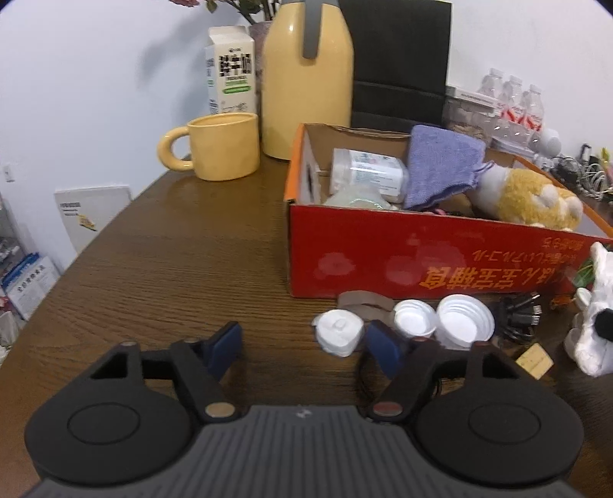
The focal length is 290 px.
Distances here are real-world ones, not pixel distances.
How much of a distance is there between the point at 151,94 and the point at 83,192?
453mm

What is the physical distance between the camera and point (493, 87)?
46.6cm

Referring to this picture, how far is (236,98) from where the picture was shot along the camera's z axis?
0.436m

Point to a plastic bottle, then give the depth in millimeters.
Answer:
(368, 172), 284 millimeters

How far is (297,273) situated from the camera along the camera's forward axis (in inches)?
6.91

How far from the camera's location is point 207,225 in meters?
0.268

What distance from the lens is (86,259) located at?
0.721 feet

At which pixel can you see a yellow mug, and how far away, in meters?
(222, 149), 0.330 meters

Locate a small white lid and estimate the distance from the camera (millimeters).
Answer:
(339, 337), 157 millimeters

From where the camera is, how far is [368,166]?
28.5cm

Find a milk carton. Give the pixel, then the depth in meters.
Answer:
(230, 69), 0.401 meters

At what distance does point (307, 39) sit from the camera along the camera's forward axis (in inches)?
11.09

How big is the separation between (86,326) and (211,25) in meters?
0.662

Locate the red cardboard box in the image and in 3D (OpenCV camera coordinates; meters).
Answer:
(422, 249), at (0.069, -0.004, 0.159)

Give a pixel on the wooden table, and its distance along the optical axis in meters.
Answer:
(172, 268), 0.215 meters

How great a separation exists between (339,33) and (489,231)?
0.343 m

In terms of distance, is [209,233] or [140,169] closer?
[209,233]

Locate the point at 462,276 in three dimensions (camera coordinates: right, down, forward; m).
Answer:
(0.107, 0.014, 0.173)

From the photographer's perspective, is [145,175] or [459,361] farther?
[145,175]

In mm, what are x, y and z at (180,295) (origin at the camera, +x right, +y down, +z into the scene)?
(-89, 28, 192)

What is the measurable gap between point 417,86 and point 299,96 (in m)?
0.253

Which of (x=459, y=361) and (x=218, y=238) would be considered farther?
(x=218, y=238)

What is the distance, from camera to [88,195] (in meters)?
0.760
